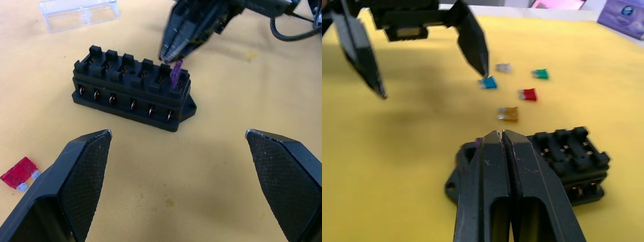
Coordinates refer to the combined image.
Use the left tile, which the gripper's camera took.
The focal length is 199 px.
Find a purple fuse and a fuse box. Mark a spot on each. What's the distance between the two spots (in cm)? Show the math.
Purple fuse: pixel (176, 75), depth ≈ 15.1 cm
Fuse box: pixel (131, 92), depth ≈ 15.4 cm
Difference across the image ≈ 3.7 cm
Depth difference = 15.4 - 15.1 = 0.3 cm
Distance = √(difference across the image² + depth difference²) = √(3.7² + 0.3²) = 3.7 cm
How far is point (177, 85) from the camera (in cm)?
15.0
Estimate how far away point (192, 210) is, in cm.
12.1
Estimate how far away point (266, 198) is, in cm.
8.7
